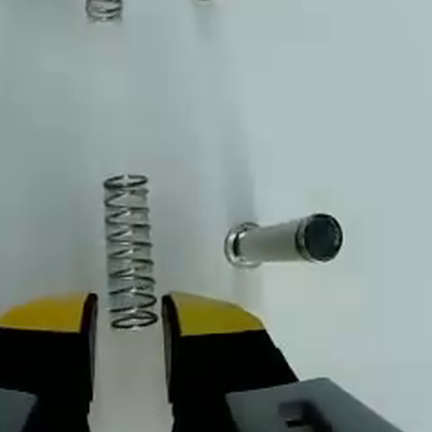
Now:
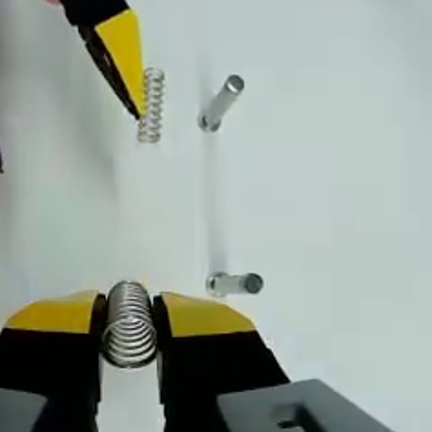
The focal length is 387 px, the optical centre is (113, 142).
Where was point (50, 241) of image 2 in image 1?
out of view
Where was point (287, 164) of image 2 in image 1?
[326, 41]
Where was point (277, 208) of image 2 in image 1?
[324, 103]
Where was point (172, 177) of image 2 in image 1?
[149, 63]
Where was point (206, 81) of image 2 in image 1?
out of view
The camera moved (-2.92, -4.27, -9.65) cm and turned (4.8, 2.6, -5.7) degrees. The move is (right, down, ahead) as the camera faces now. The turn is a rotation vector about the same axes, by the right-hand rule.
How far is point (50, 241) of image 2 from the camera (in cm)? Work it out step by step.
Same point in image 1: out of view, so can't triangulate
Depth by eye: about 23.7 cm
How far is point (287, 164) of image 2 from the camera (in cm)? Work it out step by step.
Same point in image 1: (326, 41)
Lens distortion: too large to triangulate
Depth by eye: about 27.1 cm
